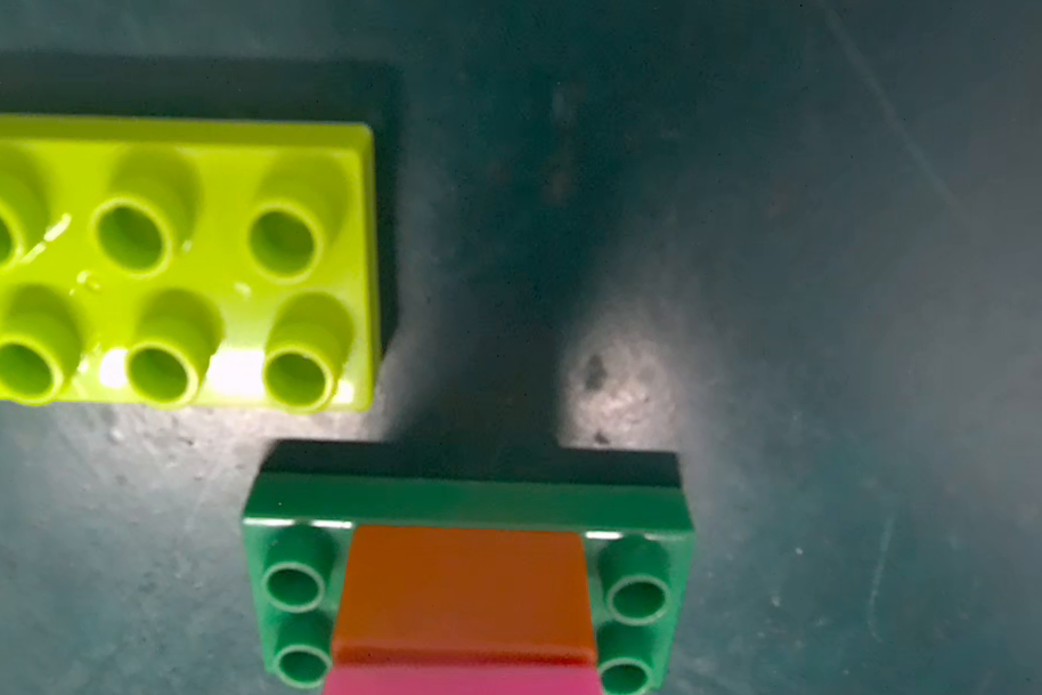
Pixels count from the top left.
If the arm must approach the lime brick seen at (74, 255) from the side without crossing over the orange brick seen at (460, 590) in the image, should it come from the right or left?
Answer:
Left.
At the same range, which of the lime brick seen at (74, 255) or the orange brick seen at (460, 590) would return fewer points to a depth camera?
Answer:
The orange brick.
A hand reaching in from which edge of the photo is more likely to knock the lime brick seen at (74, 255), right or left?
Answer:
Left.
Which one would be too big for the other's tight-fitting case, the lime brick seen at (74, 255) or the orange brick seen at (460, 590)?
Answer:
The lime brick.
